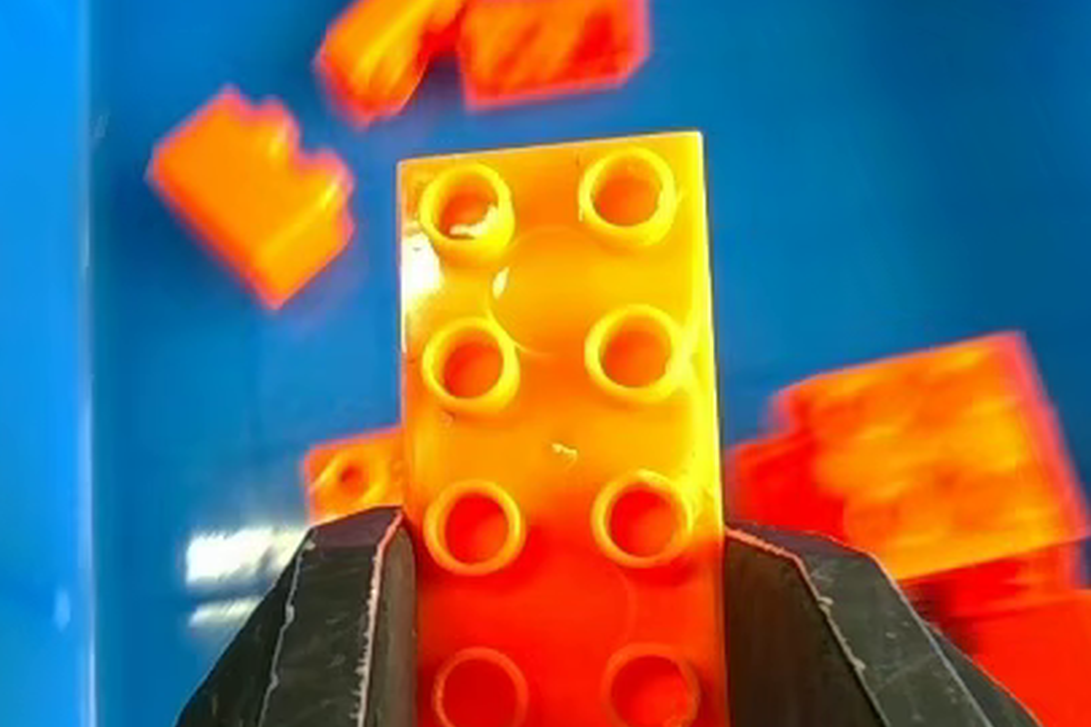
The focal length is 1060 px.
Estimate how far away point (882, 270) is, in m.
0.19
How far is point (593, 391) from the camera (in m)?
0.10
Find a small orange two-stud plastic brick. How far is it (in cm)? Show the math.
Pixel: (233, 173)
Endpoints: (189, 119), (330, 259)
Apparent span = √((330 − 189)² + (259 − 119)²) = 199 px
Actual span ≈ 3.7 cm
Distance = focal length × actual span ÷ apparent span = 1060 × 3.7 ÷ 199 = 19.7 cm
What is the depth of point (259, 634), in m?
0.08
